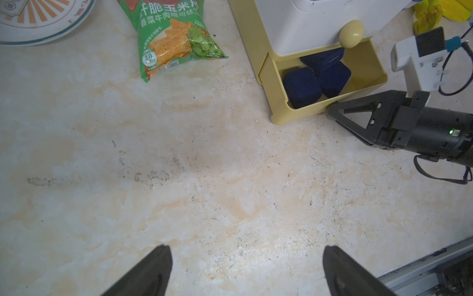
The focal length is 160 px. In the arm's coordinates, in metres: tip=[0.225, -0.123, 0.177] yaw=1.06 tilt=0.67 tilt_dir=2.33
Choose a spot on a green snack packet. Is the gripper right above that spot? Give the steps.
Green snack packet: pixel (175, 39)
Going straight down, the gripper lands at: (216, 210)
Error right in the image ≈ -0.065 m
Error up in the image ≈ 0.217 m
Image right, in the arm's axes = (cos(yaw), sin(yaw)) = (cos(1.06), sin(1.06)) = (0.489, 0.872)
Image up, in the arm's axes = (-sin(yaw), cos(yaw)) = (-0.872, 0.489)
Move = error right × image right + error up × image up = -0.065 × (0.489, 0.872) + 0.217 × (-0.872, 0.489) = (-0.221, 0.049) m
Goal = tip + move = (0.225, -0.123) + (-0.221, 0.049) = (0.004, -0.074) m
Length of the move = √((-0.221)² + 0.049²) = 0.226 m
Lined up (within 0.02 m)? 0.226 ≥ 0.02, so no
